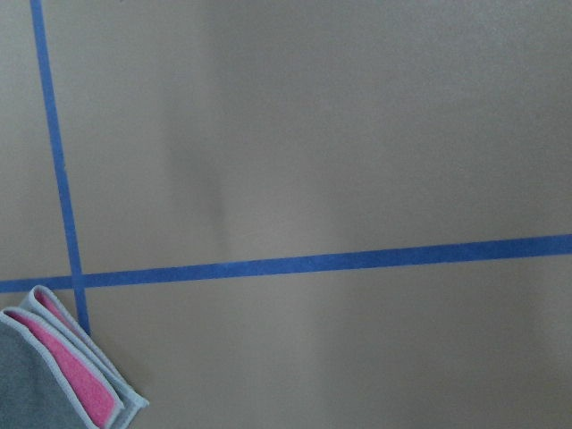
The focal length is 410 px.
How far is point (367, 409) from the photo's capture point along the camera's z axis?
0.248 meters

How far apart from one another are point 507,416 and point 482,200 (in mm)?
118

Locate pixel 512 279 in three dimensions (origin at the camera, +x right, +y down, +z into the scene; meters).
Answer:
(0.120, 0.035, 0.218)

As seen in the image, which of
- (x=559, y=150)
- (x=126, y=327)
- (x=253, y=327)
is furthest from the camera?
(x=126, y=327)

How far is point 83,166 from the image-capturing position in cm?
30.2

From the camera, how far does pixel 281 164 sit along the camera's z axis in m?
0.254

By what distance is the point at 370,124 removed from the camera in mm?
236

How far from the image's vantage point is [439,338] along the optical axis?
232 millimetres

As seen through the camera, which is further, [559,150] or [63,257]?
[63,257]

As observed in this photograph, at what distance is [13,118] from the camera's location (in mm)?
321

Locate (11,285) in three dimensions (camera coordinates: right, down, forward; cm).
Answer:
(-22.2, 5.9, 33.2)

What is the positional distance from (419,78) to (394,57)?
18 mm

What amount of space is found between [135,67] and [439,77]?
198mm

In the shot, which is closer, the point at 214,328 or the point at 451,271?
the point at 451,271

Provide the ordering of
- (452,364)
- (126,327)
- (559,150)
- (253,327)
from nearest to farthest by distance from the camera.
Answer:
(559,150)
(452,364)
(253,327)
(126,327)

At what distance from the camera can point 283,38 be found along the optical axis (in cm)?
24.9

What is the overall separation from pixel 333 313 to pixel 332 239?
45 millimetres

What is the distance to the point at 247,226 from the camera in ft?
0.866

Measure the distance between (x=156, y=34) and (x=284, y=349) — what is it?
22.4 cm

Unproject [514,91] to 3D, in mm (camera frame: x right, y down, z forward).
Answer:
(117, -62, 211)

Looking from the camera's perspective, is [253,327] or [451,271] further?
[253,327]

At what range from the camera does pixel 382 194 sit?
23.6 cm

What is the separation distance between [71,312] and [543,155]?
1.079 feet
